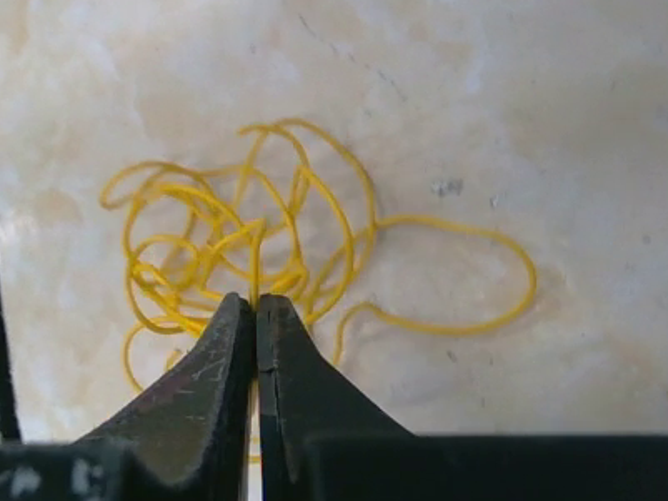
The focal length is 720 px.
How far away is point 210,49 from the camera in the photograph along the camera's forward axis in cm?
24.7

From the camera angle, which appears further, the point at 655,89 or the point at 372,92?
the point at 372,92

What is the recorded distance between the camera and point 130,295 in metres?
0.236

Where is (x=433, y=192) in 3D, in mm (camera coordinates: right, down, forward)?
(29, -18, 217)

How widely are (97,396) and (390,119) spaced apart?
0.133 m

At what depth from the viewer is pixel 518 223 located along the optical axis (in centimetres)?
20.9

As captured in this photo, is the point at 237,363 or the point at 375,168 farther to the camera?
the point at 375,168

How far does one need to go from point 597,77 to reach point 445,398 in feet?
0.331

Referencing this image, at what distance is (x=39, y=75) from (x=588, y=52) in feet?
0.647

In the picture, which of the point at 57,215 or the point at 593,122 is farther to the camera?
the point at 57,215

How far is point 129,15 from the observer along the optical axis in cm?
26.0

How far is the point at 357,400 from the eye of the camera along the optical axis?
3.64 inches

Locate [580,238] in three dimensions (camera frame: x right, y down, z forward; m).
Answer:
(0.067, -0.003, 0.203)

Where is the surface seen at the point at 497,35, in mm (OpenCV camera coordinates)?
(49, -65, 218)

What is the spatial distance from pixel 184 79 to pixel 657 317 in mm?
166

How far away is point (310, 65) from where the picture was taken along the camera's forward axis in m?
0.235

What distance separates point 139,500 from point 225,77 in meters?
0.222

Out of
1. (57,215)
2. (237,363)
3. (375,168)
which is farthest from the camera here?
(57,215)

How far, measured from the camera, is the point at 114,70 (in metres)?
0.259

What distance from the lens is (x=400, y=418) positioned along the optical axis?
21.0cm

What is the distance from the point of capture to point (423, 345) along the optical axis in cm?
21.1

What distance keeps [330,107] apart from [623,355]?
11.2cm

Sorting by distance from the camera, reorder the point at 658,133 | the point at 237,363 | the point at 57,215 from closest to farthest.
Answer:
1. the point at 237,363
2. the point at 658,133
3. the point at 57,215
